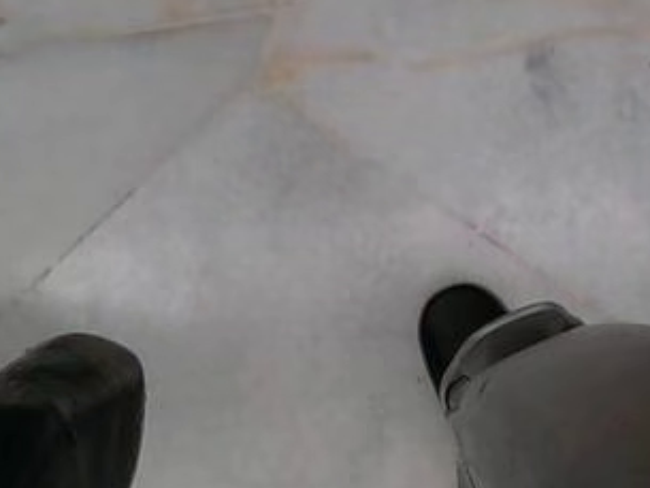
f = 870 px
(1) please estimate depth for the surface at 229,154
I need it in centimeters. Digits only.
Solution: 62.6
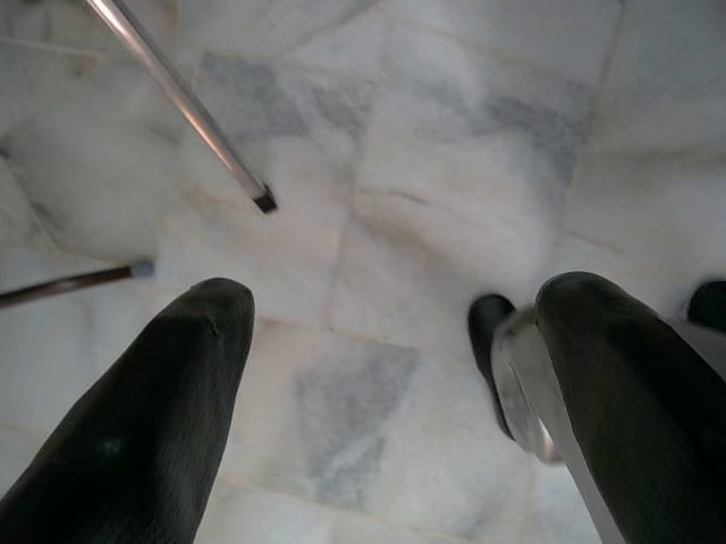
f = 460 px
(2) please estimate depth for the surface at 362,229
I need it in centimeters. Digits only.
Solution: 62.1
